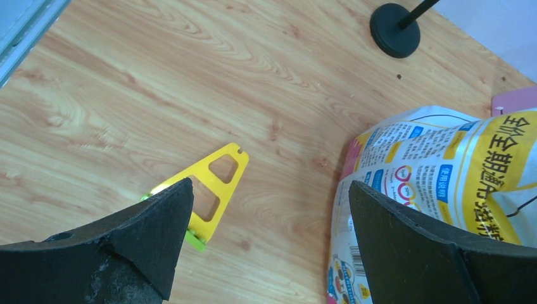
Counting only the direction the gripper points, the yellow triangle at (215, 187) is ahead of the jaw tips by 11.2 cm.
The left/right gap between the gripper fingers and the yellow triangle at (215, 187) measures 7.5 cm to the left.
